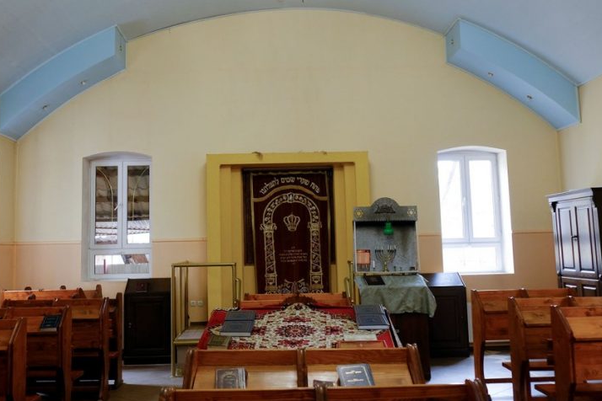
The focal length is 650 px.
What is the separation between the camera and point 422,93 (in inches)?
345

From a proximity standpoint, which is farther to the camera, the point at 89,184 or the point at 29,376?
the point at 89,184

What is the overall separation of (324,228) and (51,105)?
155 inches

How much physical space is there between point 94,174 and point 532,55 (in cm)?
592

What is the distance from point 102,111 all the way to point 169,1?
1793 mm

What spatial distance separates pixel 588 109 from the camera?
7.98 m

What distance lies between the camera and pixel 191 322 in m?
8.40

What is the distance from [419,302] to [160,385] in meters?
2.81

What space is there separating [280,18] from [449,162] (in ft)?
10.1

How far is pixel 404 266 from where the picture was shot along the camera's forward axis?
805cm

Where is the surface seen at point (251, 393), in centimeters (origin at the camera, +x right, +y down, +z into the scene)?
(-17, 66, 224)

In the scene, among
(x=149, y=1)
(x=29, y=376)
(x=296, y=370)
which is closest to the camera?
(x=296, y=370)

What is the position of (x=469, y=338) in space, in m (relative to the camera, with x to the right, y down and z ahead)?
(2.06, 1.69, 8.16)

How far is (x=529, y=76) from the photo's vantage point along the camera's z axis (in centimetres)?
803

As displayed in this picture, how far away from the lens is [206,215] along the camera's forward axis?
8351mm

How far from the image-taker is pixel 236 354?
3.28 metres

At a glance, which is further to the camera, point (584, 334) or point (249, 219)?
point (249, 219)

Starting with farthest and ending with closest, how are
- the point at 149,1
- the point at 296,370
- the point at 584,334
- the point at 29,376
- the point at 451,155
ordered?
the point at 451,155 → the point at 149,1 → the point at 29,376 → the point at 584,334 → the point at 296,370

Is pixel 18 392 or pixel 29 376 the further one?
pixel 29 376

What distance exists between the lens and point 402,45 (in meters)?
8.83

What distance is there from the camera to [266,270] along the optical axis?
851 cm

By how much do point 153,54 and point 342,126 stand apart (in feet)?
9.00

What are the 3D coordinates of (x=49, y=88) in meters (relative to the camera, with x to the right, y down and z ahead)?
(-3.09, -1.37, 7.75)
